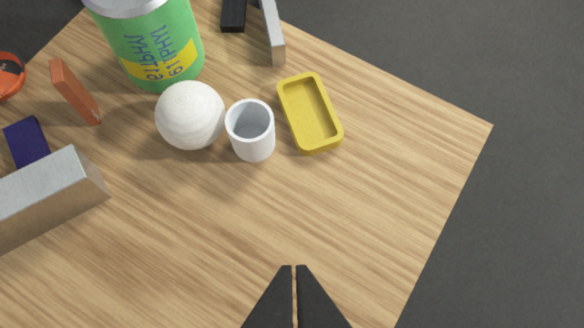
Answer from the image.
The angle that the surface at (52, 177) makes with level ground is 0 degrees.
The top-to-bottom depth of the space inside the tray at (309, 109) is 0.009 m.
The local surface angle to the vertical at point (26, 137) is 90 degrees.
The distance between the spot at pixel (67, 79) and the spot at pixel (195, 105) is 0.100 m.
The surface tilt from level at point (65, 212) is 90 degrees.
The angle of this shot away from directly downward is 22 degrees.
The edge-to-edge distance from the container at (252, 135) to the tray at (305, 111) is 0.015 m.
